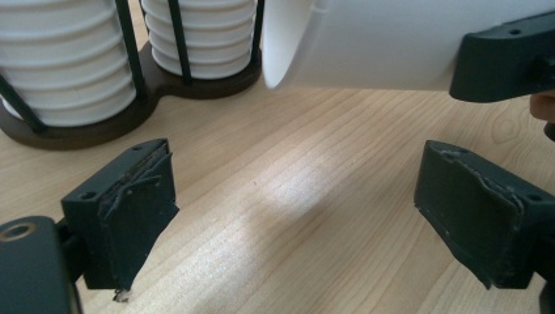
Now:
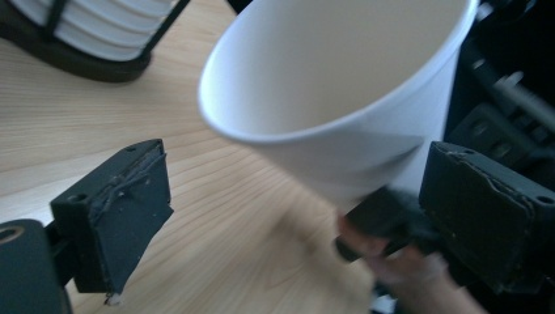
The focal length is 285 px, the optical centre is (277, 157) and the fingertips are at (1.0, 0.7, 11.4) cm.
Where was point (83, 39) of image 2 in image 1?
[207, 70]
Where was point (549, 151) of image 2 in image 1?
out of view
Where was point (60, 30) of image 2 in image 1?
[192, 71]
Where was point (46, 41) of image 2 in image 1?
[188, 84]
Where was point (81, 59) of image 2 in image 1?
[212, 85]
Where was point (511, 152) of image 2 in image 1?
out of view
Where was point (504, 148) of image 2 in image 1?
out of view
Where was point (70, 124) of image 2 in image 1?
[220, 138]
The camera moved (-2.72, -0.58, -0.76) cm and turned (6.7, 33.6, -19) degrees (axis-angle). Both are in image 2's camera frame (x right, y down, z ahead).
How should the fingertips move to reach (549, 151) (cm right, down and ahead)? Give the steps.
In image 1: out of view, so can't triangulate
Depth by eye ≈ 15.4 cm
Right of the camera = (x - centre x) × depth / focal length = (549 - 277) × 15.4 / 285 = 14.7 cm
Down from the camera = (y - centre y) × depth / focal length = (151 - 157) × 15.4 / 285 = -0.3 cm
Offset = (right, down, depth) - fingertips = (14.7, -0.3, 15.4) - (1.0, 0.7, 11.4) = (13.7, -1.0, 4.0) cm
Is that point where the fingertips would close? no
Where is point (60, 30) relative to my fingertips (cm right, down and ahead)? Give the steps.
In image 1: (192, 71)
Lens distortion: small
With the camera's turn undone = (192, 71) rotated by (-6.7, -33.6, 19) degrees = (0, 13)
Parallax in x = 0 - 60 = -60 px
Pixels from centre = 0 - 277 = -277 px
Depth = (focal length × move right - pixels from centre × move ahead) / parallax = (285 × (-2.72) - (-277) × (-0.76)) / (-60) = (-775.2 - 210.52) / (-60) = -985.72 / (-60) = 16.4 cm
Right of the camera = (x - centre x) × depth / focal length = (60 - 277) × 16.4 / 285 = -12.5 cm
Down from the camera = (y - centre y) × depth / focal length = (30 - 157) × 16.4 / 285 = -7.3 cm
Offset = (right, down, depth) - fingertips = (-12.5, -7.3, 16.4) - (1.0, 0.7, 11.4) = (-13.5, -8.0, 5.0) cm
Is that point where the fingertips would close? no
